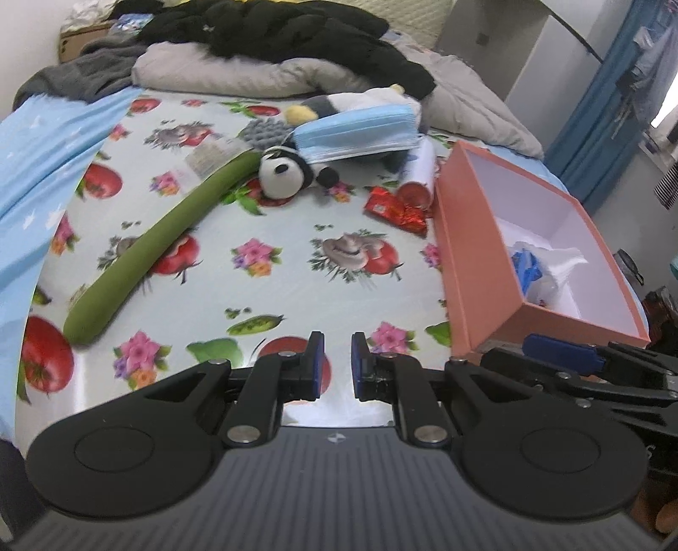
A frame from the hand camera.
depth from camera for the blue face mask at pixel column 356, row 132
17in
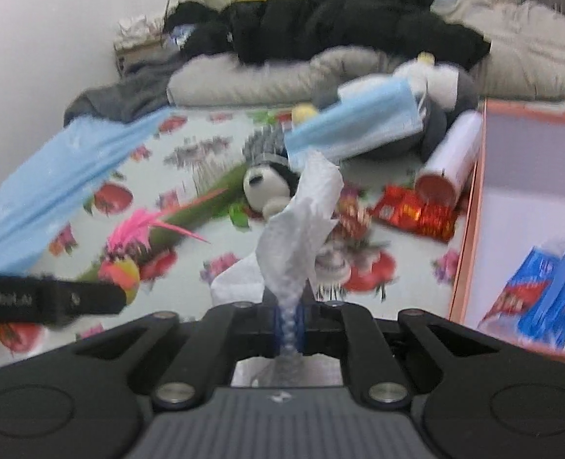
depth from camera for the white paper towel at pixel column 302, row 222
5in
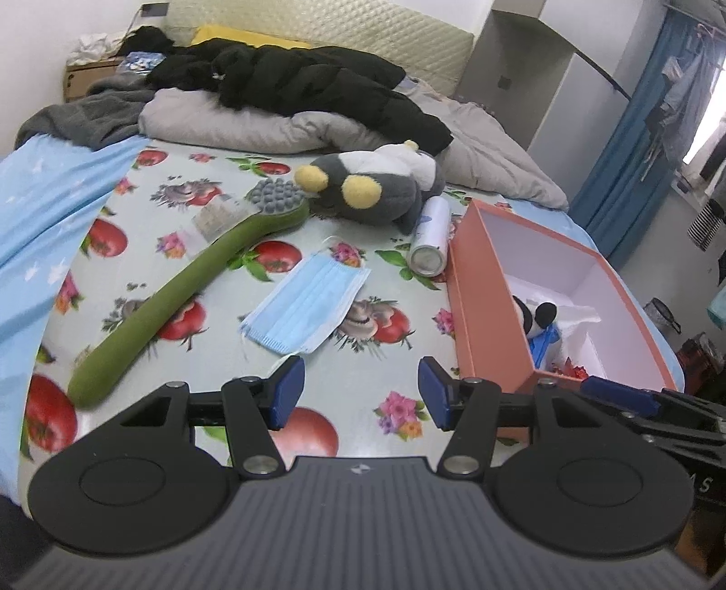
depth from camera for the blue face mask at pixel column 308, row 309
16in
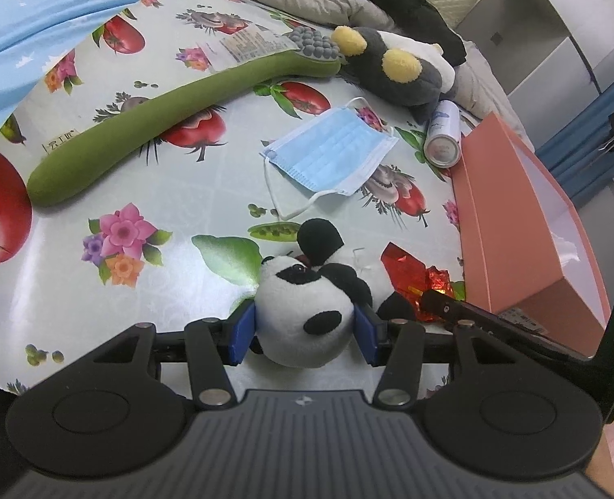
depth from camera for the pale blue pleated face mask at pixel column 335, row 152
13in
